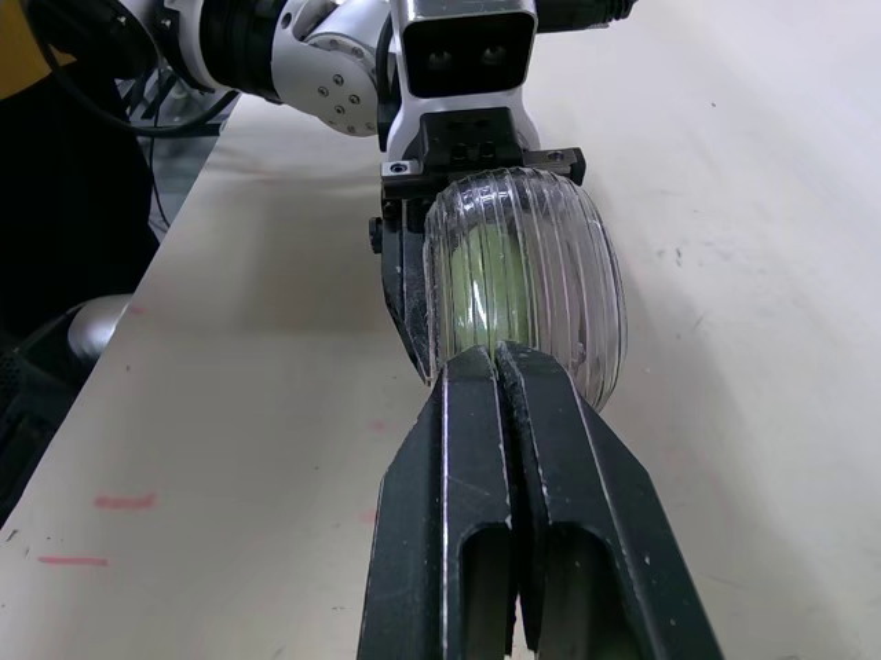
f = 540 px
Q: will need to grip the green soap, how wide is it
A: 1.7 centimetres
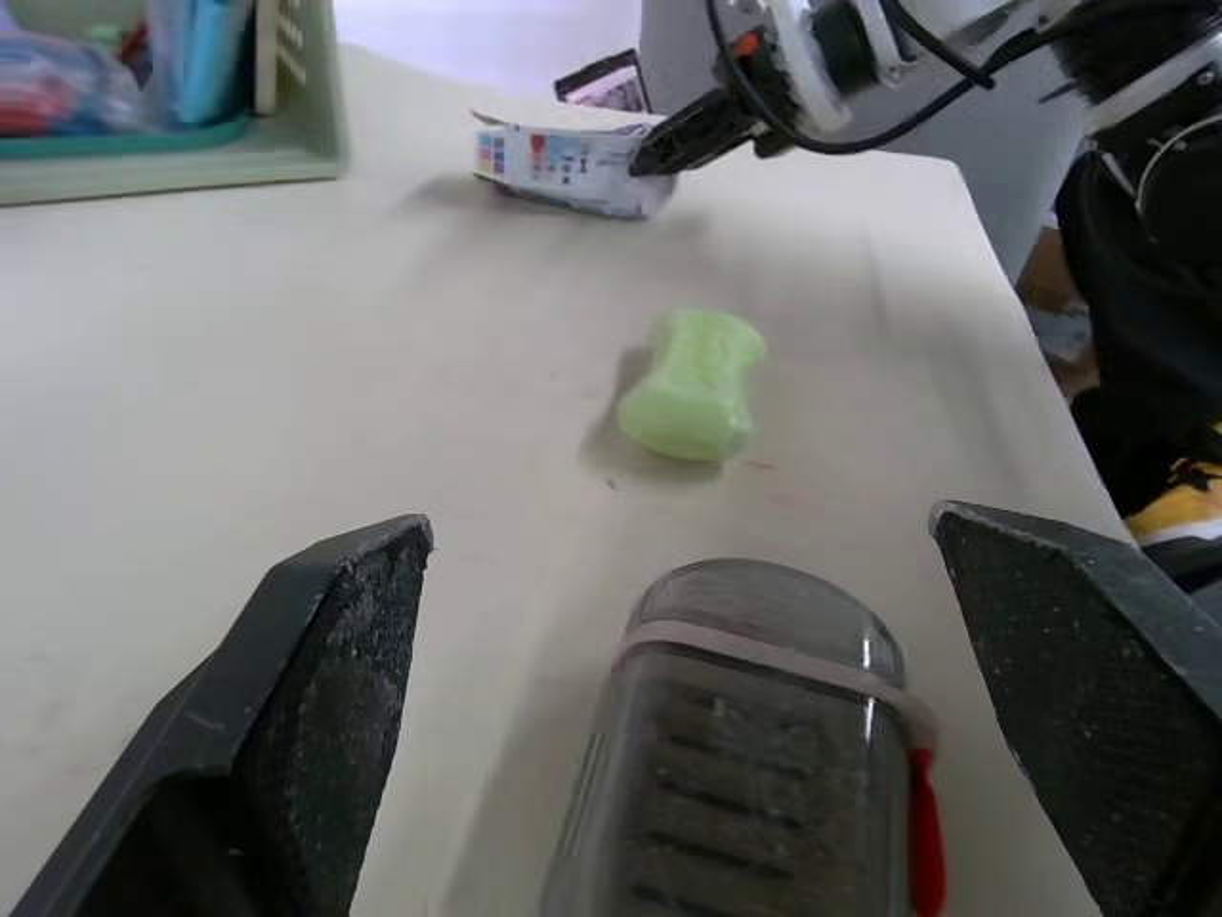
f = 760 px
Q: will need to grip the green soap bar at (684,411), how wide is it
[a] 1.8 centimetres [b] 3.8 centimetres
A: [b]
